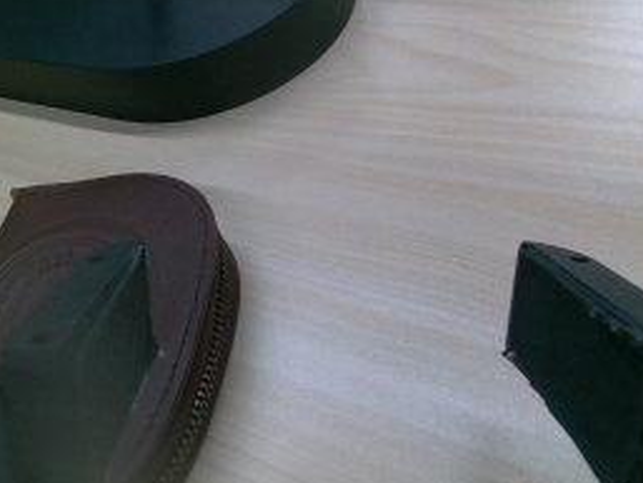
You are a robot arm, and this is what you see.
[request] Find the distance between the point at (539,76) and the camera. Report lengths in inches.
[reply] It's roughly 8.0 inches from the lens.
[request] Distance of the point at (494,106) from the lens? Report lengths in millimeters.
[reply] Around 200 millimeters.
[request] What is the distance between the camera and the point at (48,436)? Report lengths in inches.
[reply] Approximately 2.7 inches.
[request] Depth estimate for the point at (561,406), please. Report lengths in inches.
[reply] The point at (561,406) sits about 3.4 inches away.
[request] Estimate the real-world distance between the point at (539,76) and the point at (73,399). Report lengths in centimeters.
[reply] About 19.4 centimeters apart.
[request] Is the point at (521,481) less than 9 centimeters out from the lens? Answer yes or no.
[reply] No.
